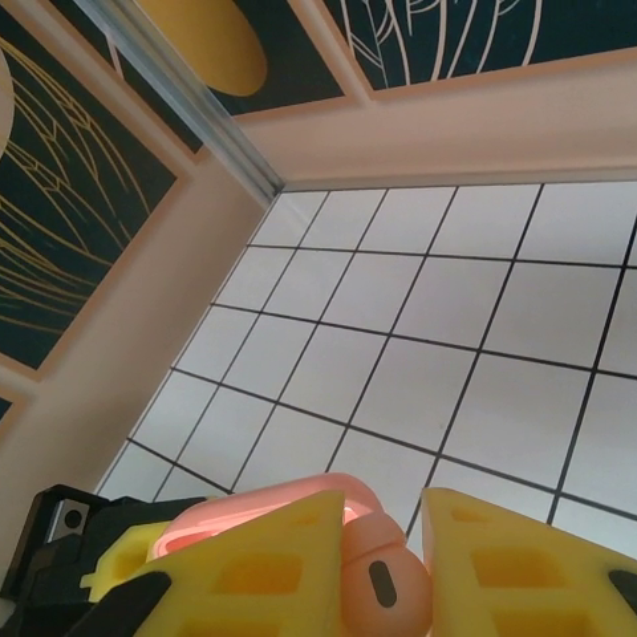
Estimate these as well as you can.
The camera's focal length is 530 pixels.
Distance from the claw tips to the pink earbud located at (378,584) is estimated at 1.2 centimetres.
